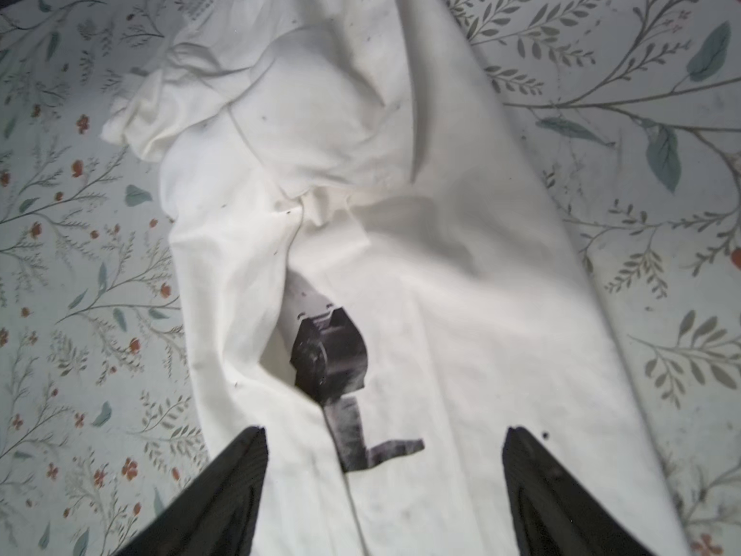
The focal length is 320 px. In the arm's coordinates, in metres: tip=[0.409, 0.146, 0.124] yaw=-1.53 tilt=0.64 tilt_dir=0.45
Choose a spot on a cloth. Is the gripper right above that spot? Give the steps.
Cloth: pixel (314, 113)
Where the gripper would land: (433, 368)
Gap right in the picture ≈ -0.061 m
Gap up in the picture ≈ 0.142 m
Picture right, in the arm's axes = (cos(yaw), sin(yaw)) = (cos(-1.53), sin(-1.53)) = (0.041, -0.999)
Picture up, in the arm's axes = (-sin(yaw), cos(yaw)) = (0.999, 0.041)
Move = gap right * picture right + gap up * picture up = -0.061 * (0.041, -0.999) + 0.142 * (0.999, 0.041) = (0.139, 0.067) m
Goal = tip + move = (0.409, 0.146) + (0.139, 0.067) = (0.548, 0.213) m
Length of the move = sqrt(0.139^2 + 0.067^2) = 0.154 m
Lined up (within 0.02 m)? 0.154 >= 0.02, so no
